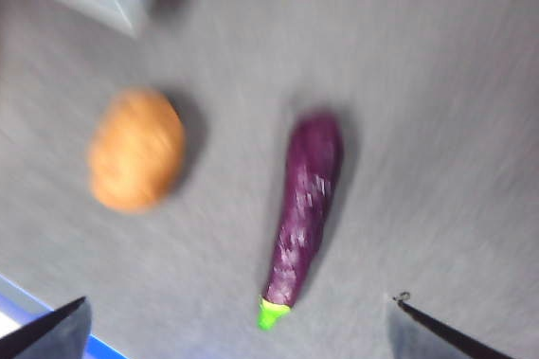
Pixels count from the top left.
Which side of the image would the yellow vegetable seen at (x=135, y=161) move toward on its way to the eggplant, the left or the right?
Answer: Right.
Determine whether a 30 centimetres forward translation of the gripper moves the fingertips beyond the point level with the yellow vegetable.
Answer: Yes.
